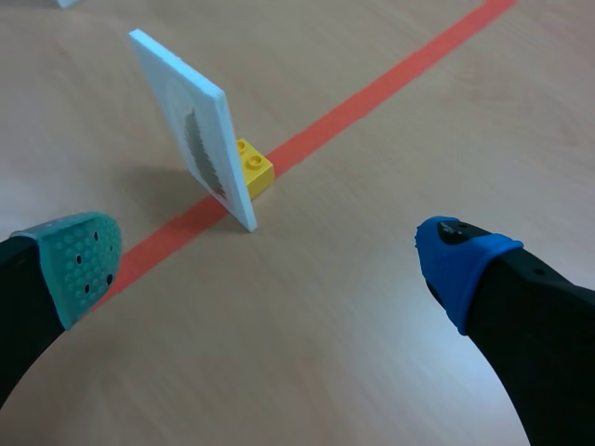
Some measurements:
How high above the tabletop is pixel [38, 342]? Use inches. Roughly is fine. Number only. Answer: 5
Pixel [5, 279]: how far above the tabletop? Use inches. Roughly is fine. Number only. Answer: 6
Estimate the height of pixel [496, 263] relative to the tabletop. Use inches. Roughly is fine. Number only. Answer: 6
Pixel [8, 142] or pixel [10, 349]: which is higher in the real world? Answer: pixel [10, 349]
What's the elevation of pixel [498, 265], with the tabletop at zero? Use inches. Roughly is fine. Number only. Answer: 6
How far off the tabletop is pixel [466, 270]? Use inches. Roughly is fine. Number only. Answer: 5
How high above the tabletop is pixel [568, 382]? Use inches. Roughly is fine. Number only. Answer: 6
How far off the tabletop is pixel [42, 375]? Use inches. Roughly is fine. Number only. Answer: 0
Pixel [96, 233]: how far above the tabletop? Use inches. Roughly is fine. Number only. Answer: 5
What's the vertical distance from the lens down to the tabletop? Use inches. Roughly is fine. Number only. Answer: 9
